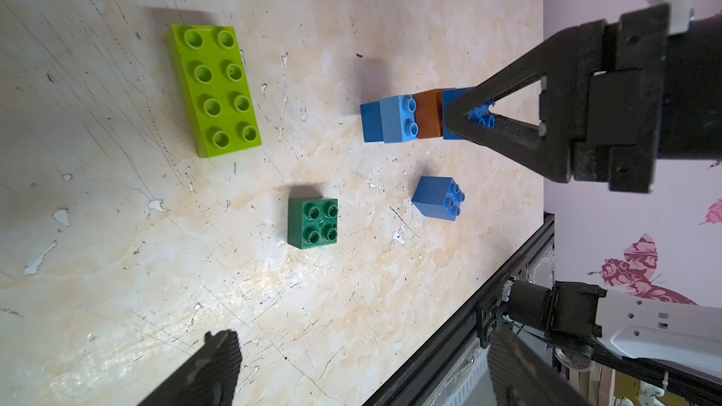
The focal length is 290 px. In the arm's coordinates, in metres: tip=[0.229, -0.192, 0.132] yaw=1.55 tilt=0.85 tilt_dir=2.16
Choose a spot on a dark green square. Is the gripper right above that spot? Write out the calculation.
Dark green square: pixel (312, 221)
Going straight down, the gripper lands at: (231, 265)
Gap right in the image ≈ 0.049 m
Gap up in the image ≈ 0.024 m
Image right, in the arm's axes = (cos(yaw), sin(yaw)) = (cos(1.55), sin(1.55)) = (0.021, 1.000)
Image up, in the arm's axes = (-sin(yaw), cos(yaw)) = (-1.000, 0.021)
Move = gap right · image right + gap up · image up = 0.049 · (0.021, 1.000) + 0.024 · (-1.000, 0.021) = (-0.023, 0.050) m
Goal = tip + move = (0.229, -0.192) + (-0.023, 0.050) = (0.206, -0.142) m
Length of the move = √((-0.023)² + 0.050²) = 0.055 m
Lined up (within 0.02 m)? 0.055 ≥ 0.02, so no
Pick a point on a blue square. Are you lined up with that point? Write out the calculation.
Blue square: pixel (439, 203)
Going straight down, the gripper lands at: (231, 265)
Gap right in the image ≈ 0.190 m
Gap up in the image ≈ 0.028 m
Image right, in the arm's axes = (cos(yaw), sin(yaw)) = (cos(1.55), sin(1.55)) = (0.021, 1.000)
Image up, in the arm's axes = (-sin(yaw), cos(yaw)) = (-1.000, 0.021)
Move = gap right · image right + gap up · image up = 0.190 · (0.021, 1.000) + 0.028 · (-1.000, 0.021) = (-0.024, 0.191) m
Goal = tip + move = (0.229, -0.192) + (-0.024, 0.191) = (0.205, -0.001) m
Length of the move = √((-0.024)² + 0.191²) = 0.193 m
Lined up (within 0.02 m)? 0.193 ≥ 0.02, so no
